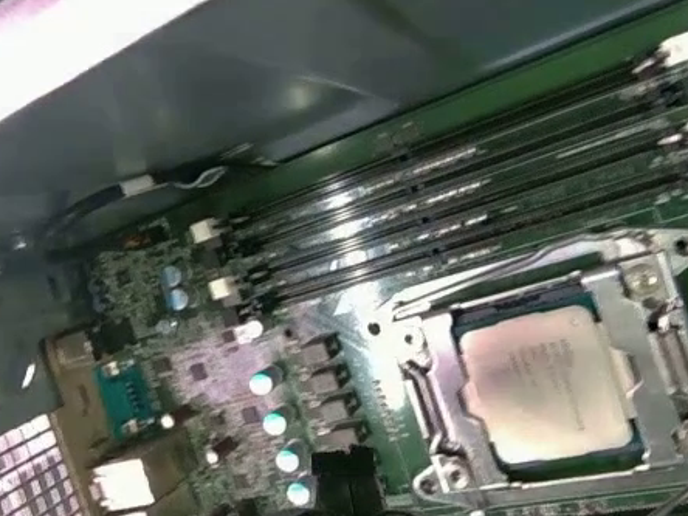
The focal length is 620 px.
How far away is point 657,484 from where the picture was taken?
184mm

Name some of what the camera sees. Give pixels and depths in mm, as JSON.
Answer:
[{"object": "motherboard socket", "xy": [560, 378], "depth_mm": 182}]

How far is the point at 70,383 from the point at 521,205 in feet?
0.568

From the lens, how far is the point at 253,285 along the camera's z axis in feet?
0.696

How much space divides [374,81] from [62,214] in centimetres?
9.8

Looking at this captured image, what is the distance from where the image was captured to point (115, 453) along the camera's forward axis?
0.229 m

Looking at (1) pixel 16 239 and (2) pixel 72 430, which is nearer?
(1) pixel 16 239

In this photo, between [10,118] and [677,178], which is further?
[677,178]

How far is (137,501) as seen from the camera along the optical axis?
21.8 cm

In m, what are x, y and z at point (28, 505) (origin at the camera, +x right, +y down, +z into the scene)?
(-0.105, 0.083, 0.201)

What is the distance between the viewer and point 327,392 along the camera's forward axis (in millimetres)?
216

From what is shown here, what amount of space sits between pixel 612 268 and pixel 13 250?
0.587 feet

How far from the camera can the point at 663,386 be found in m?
0.174

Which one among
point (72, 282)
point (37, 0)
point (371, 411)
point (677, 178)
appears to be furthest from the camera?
point (72, 282)

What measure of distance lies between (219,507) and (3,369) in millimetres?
98

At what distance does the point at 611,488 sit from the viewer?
18.9cm

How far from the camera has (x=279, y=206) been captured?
0.211 metres

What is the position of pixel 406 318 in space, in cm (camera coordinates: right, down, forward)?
(2.0, 1.9, 20.0)
